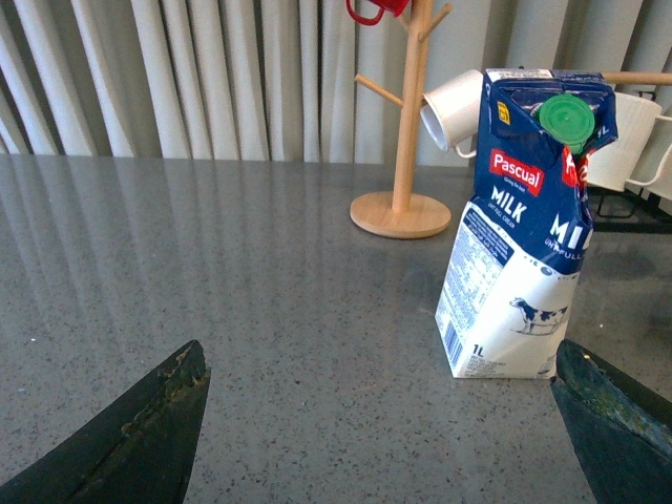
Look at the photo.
1. Estimate how far from the lens the wooden mug tree at (404, 117) is.
47.0 cm
2. Depth estimate for the point at (300, 347), please.
32.3 cm
3. the camera and the point at (58, 173) more than 150 cm apart? (yes/no)
no
4. How far is the point at (300, 347) to the point at (190, 256)?
18.5 cm
5. Camera-wise, the point at (229, 189) or the point at (190, 256), which is closer?
the point at (190, 256)
6. Please give distance of the point at (58, 173) from the wooden mug tree at (404, 117).
54.3 cm
7. Report the depth value at the point at (227, 371).
29.6 cm
